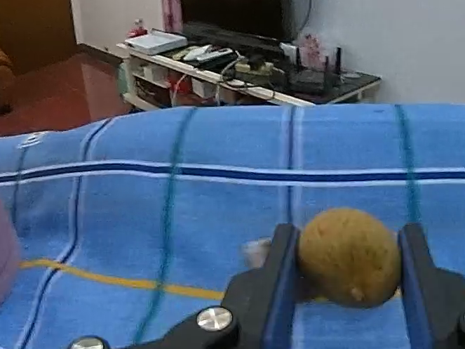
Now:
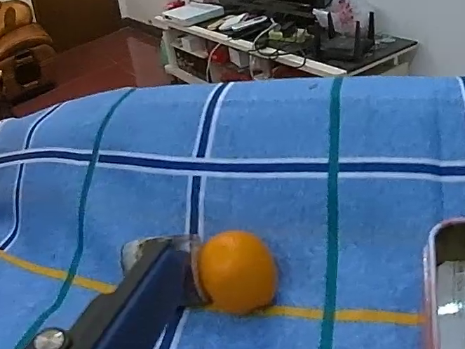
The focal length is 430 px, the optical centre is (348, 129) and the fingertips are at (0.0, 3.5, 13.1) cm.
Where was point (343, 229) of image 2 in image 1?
[426, 225]
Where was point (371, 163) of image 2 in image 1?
[439, 172]
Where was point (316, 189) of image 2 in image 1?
[396, 194]
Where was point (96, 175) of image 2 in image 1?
[178, 186]
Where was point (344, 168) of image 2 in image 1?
[418, 177]
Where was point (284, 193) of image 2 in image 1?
[369, 198]
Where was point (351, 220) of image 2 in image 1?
[429, 218]
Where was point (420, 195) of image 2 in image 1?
out of view
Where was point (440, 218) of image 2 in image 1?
out of view
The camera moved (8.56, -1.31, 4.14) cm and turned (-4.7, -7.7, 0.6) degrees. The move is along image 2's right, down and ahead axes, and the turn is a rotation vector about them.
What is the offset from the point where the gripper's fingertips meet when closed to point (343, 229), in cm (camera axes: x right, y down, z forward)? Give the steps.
Match in image 1: (426, 225)
Lens distortion: small
With the camera's turn undone = (426, 225) rotated by (4.7, 7.7, -0.6) degrees = (487, 190)
Parallax in x = 487 - 343 = 144 px
Pixels from centre = 487 - 348 = 139 px
Depth = (focal length * move right - pixels from centre * move ahead) / parallax = (430 * 8.56 - 139 * 4.14) / 144 = (3680.8 - 575.46) / 144 = 3105.34 / 144 = 21.6 cm
Right of the camera = (x - centre x) * depth / focal length = (343 - 348) * 21.6 / 430 = -0.3 cm
Down from the camera = (y - centre y) * depth / focal length = (229 - 129) * 21.6 / 430 = 5.0 cm
Offset = (right, down, depth) - fingertips = (-0.3, 5.0, 21.6) - (0.0, 3.5, 13.1) = (-0.3, 1.5, 8.5) cm
If I closed now, would that point be between the fingertips? no
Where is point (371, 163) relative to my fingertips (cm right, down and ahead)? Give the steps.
Match in image 1: (439, 172)
Lens distortion: small
With the camera's turn undone = (439, 172) rotated by (4.7, 7.7, -0.6) degrees = (501, 136)
Parallax in x = 501 - 371 = 130 px
Pixels from centre = 501 - 348 = 153 px
Depth = (focal length * move right - pixels from centre * move ahead) / parallax = (430 * 8.56 - 153 * 4.14) / 130 = (3680.8 - 633.42) / 130 = 3047.38 / 130 = 23.4 cm
Right of the camera = (x - centre x) * depth / focal length = (371 - 348) * 23.4 / 430 = 1.3 cm
Down from the camera = (y - centre y) * depth / focal length = (163 - 129) * 23.4 / 430 = 1.9 cm
Offset = (right, down, depth) - fingertips = (1.3, 1.9, 23.4) - (0.0, 3.5, 13.1) = (1.3, -1.6, 10.3) cm
If I closed now, would that point be between the fingertips? no
